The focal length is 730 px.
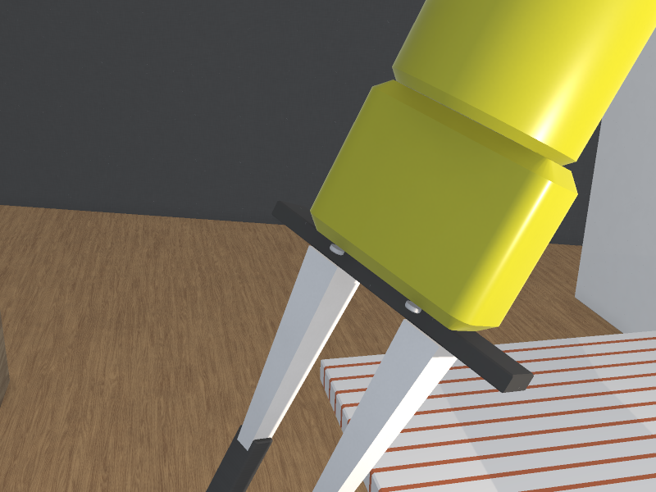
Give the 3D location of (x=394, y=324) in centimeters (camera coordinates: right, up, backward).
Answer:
(27.2, -31.8, -295.1)

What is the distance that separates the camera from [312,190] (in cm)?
404.9

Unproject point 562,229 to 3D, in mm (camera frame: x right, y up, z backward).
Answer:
(1263, 91, -3919)

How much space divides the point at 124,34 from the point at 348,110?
1275 mm

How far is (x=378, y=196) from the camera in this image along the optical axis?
220 mm

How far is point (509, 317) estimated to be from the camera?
304.0 centimetres

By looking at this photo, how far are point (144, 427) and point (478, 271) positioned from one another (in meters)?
2.180

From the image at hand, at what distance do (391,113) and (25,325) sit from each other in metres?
2.920

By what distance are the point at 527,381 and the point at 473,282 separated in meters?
0.033

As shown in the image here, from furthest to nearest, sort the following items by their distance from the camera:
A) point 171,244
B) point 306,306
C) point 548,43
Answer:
point 171,244 > point 306,306 > point 548,43

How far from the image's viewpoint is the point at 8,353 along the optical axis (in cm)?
264.0

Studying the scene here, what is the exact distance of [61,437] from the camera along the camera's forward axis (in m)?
2.161

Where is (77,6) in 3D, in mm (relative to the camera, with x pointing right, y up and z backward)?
(-1344, 1287, -3898)

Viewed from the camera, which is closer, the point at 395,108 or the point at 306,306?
the point at 395,108

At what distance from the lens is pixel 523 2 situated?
0.182 meters

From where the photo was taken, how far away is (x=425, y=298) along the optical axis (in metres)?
0.207

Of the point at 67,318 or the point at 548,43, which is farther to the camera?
the point at 67,318

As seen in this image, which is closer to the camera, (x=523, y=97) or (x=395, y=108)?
(x=523, y=97)

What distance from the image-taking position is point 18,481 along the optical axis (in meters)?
1.966

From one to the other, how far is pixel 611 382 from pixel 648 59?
219.4cm

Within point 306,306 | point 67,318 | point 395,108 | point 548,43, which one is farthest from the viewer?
point 67,318

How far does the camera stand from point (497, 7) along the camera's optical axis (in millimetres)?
184

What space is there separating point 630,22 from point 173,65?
396.1 centimetres
